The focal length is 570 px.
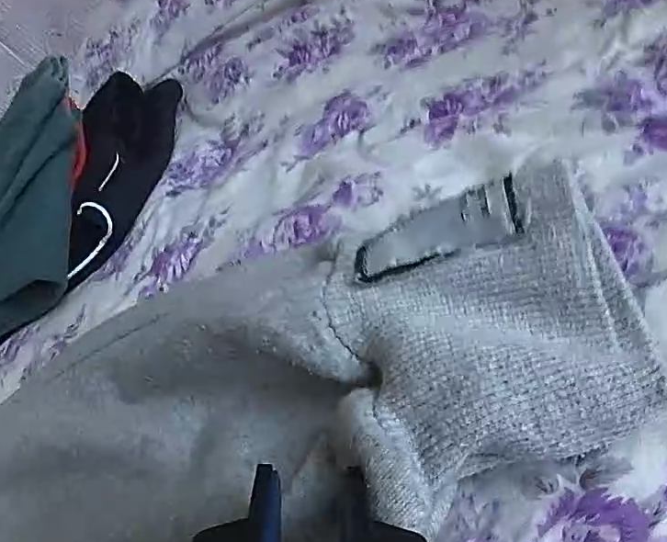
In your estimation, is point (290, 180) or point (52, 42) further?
point (52, 42)

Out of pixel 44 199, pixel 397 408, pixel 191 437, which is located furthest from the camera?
pixel 44 199

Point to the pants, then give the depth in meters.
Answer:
(85, 412), 0.193 meters

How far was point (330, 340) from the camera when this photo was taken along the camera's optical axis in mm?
139

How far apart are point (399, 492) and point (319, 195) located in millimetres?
155

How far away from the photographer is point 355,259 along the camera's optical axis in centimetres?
15.3

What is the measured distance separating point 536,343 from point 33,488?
19.4cm

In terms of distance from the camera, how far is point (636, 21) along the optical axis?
0.200 m

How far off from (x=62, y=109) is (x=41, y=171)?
0.140 feet

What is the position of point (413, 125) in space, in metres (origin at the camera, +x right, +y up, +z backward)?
(0.034, 0.062, -0.233)

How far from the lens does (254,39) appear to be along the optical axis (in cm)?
40.1

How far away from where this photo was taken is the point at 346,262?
153 mm

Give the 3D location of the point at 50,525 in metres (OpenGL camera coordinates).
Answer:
(-0.107, -0.093, -0.178)

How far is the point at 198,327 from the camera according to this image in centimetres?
16.4

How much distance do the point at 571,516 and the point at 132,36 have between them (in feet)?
1.729

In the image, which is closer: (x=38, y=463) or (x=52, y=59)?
(x=38, y=463)

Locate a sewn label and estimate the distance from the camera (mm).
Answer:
(443,240), 143 mm

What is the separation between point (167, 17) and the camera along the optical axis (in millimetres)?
459

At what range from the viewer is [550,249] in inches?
4.98
